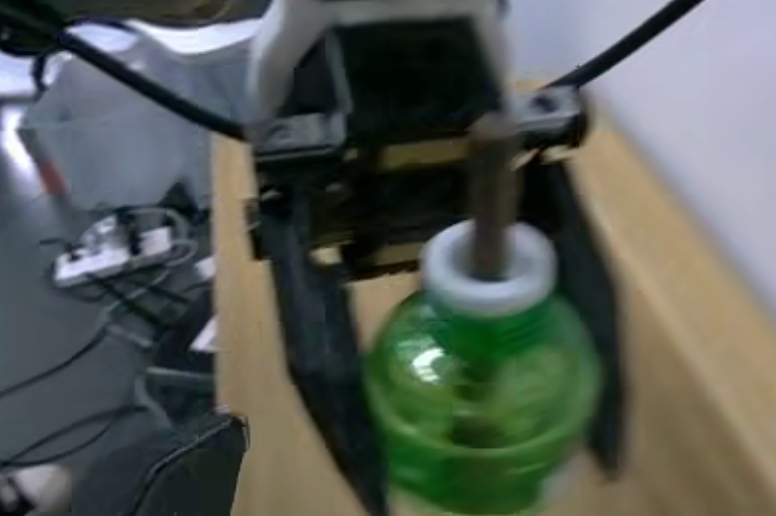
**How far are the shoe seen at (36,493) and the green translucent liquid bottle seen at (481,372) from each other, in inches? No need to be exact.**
The distance of the shoe seen at (36,493) from the green translucent liquid bottle seen at (481,372) is about 44 inches.

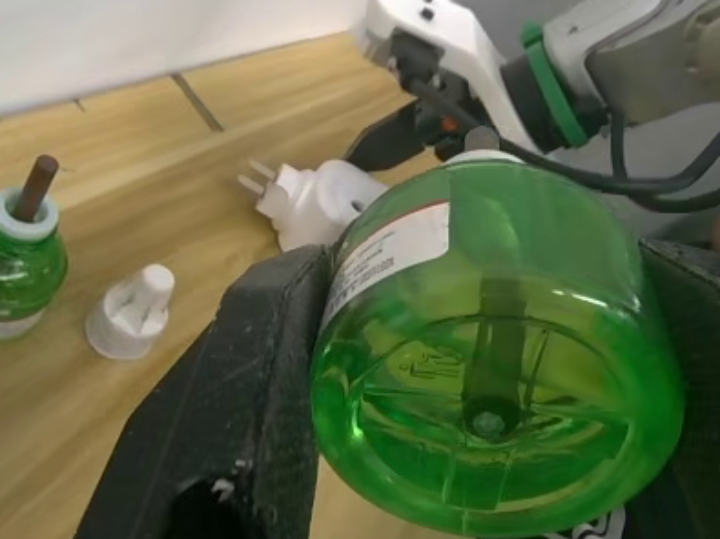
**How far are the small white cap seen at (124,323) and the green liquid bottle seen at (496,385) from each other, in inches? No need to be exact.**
The distance of the small white cap seen at (124,323) from the green liquid bottle seen at (496,385) is about 9 inches.

